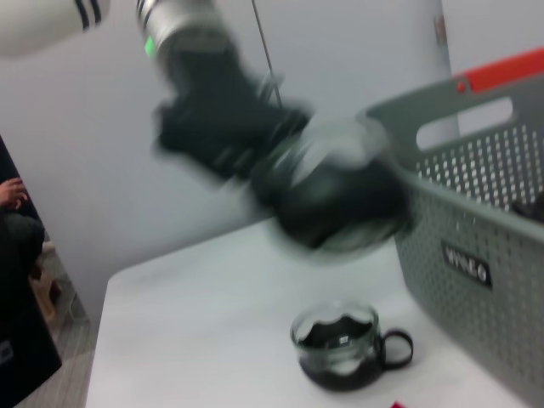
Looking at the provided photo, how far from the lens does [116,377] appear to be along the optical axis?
1.757 ft

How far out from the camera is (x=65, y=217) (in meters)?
0.767

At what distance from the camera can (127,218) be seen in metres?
0.789

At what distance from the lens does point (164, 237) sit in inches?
31.99

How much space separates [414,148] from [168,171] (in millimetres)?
401

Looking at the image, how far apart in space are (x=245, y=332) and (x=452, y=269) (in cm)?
24.7

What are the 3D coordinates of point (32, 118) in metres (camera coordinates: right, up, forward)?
(-0.335, 0.122, 0.712)

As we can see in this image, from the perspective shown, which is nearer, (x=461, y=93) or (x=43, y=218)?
(x=461, y=93)

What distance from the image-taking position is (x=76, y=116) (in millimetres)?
723

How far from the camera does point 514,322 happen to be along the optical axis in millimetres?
331

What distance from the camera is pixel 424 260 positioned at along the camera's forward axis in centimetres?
43.4

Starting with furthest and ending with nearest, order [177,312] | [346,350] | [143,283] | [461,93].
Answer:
[143,283]
[177,312]
[461,93]
[346,350]

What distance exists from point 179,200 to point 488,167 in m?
0.452

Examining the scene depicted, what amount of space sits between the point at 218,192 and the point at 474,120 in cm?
41.7

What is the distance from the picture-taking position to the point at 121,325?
2.079 ft

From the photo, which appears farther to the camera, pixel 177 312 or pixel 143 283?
pixel 143 283

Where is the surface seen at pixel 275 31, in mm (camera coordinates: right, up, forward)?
(-2, 254, 743)

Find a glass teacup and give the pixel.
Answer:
[337, 191]
